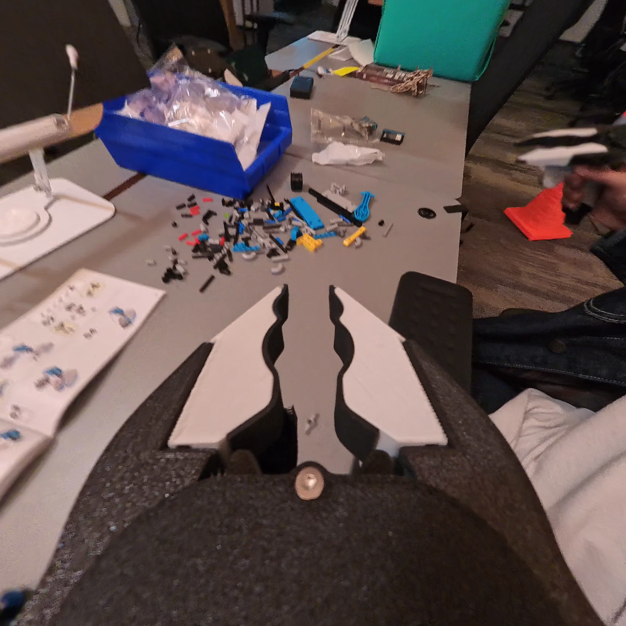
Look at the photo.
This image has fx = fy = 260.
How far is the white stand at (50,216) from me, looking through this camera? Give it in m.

0.406 m or so.

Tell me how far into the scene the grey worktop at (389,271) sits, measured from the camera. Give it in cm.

Around 40.1 cm.

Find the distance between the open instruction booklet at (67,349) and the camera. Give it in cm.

The open instruction booklet at (67,349) sits about 28.6 cm away.

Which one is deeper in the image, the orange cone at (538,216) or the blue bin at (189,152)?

The orange cone is more distant.

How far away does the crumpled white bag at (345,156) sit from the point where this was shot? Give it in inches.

Around 21.9 in.

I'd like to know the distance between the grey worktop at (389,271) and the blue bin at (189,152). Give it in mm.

That's roughly 369 mm.

